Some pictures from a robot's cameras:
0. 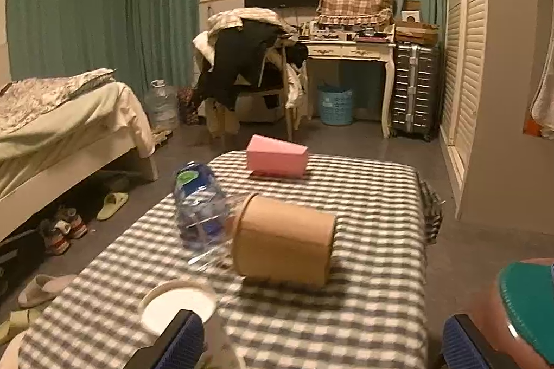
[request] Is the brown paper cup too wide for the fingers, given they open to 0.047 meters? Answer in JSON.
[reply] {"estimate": true}
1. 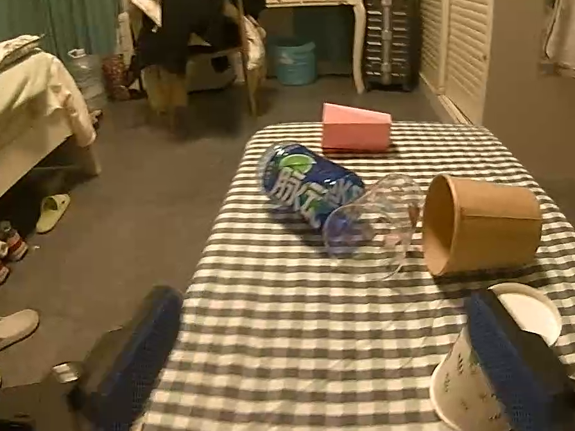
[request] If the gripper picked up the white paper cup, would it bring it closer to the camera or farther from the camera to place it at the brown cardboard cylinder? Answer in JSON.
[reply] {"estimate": "farther"}
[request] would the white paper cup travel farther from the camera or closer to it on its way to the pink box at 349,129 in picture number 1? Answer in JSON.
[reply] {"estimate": "farther"}
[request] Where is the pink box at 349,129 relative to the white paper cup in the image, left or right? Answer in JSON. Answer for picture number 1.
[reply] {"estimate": "left"}
